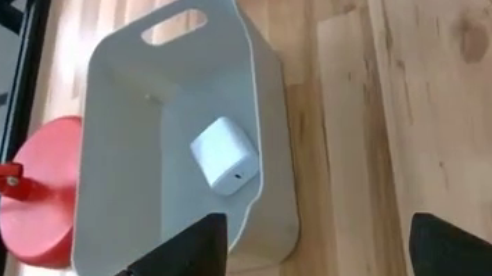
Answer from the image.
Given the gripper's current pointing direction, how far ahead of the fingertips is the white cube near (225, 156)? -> about 21.8 cm
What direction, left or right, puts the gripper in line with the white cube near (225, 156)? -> left
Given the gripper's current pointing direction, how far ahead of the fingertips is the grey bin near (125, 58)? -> about 28.2 cm
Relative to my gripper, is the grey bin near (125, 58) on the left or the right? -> left
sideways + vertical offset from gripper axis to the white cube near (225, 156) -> left by 5.7 cm and down by 5.6 cm
